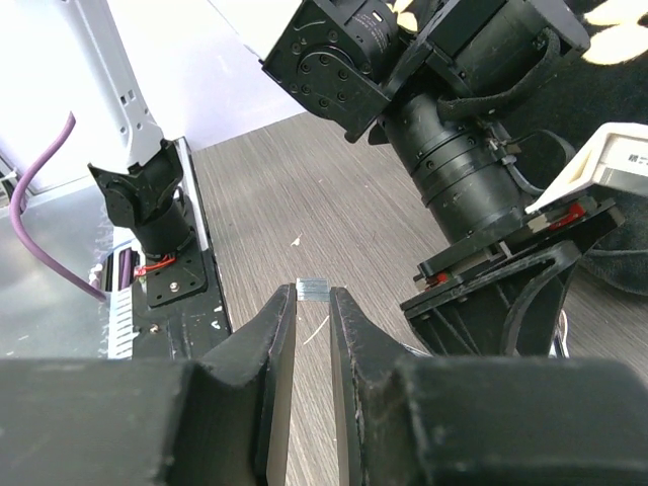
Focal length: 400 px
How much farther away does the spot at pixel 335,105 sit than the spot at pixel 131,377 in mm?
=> Around 207 mm.
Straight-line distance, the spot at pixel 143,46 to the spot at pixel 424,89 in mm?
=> Around 556 mm.
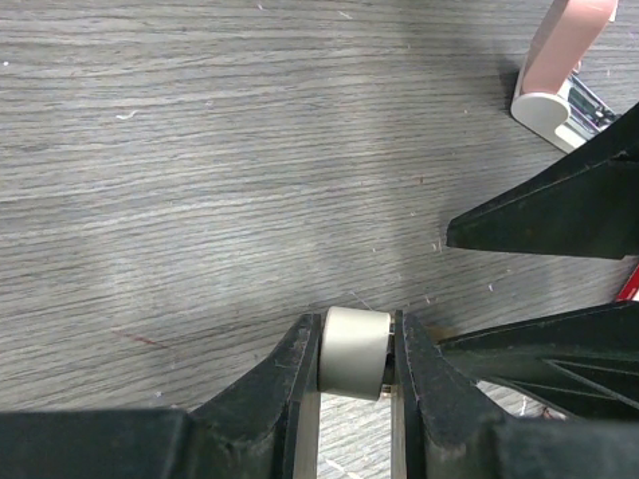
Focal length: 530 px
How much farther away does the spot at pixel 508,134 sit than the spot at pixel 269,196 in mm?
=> Around 51 mm.
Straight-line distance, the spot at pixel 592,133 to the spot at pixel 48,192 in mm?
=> Around 231 mm.
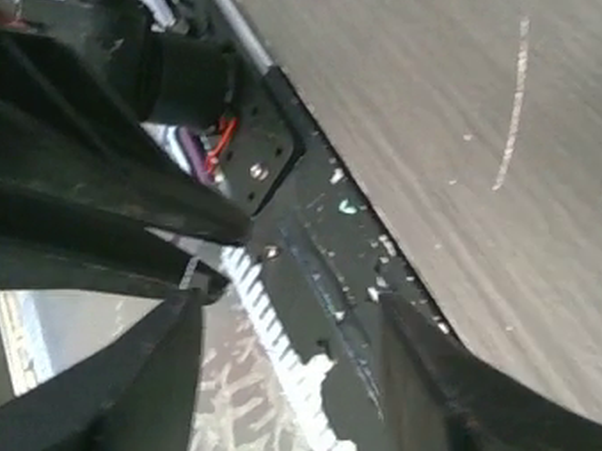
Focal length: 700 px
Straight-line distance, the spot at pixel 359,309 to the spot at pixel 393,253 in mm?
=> Around 41 mm.
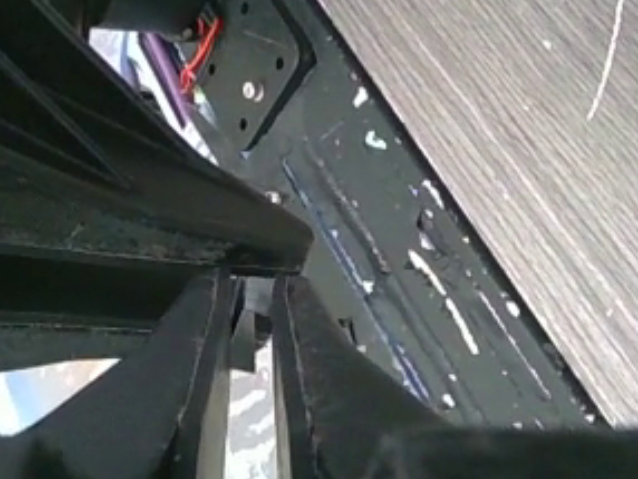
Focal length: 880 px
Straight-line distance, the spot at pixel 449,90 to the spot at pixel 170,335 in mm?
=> Around 248 mm.
